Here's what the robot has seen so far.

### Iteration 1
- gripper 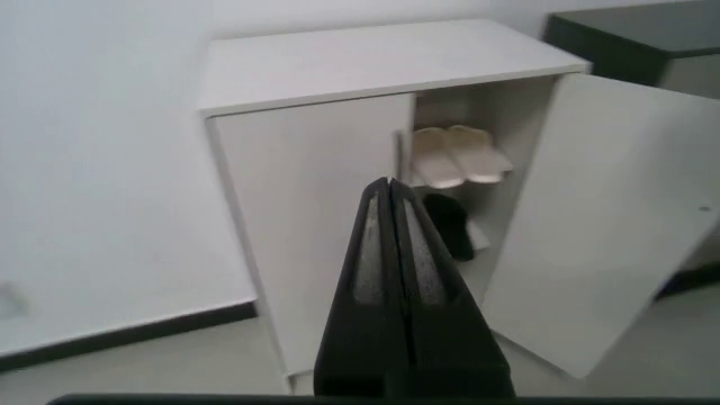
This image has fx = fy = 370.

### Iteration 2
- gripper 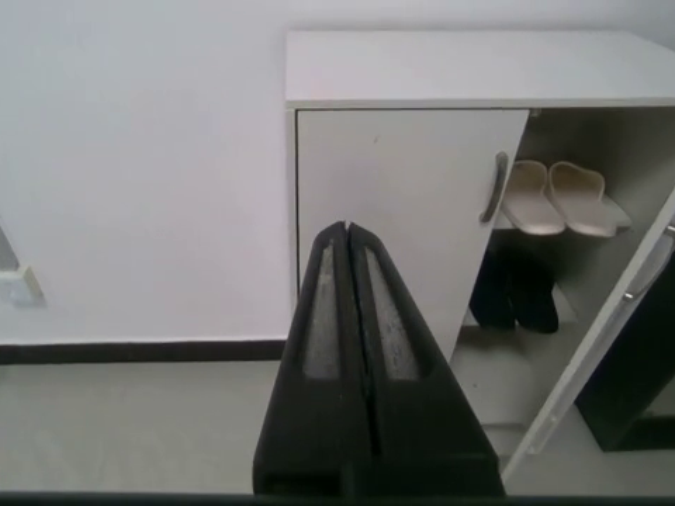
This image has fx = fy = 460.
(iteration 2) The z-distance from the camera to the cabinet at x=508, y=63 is 0.57 meters.

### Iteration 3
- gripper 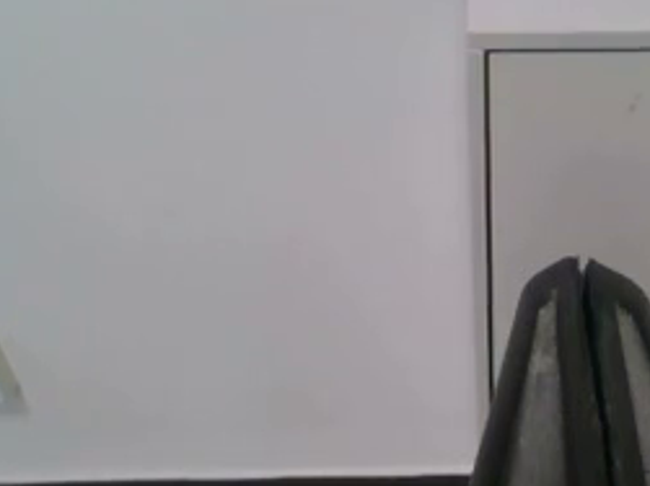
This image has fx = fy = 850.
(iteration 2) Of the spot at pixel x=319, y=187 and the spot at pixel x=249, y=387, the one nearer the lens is the spot at pixel x=319, y=187.
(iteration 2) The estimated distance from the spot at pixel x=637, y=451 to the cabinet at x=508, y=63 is 0.94 meters.
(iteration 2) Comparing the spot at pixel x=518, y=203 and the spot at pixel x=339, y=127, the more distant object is the spot at pixel x=518, y=203.
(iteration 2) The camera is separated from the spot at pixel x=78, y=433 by 0.97 meters.
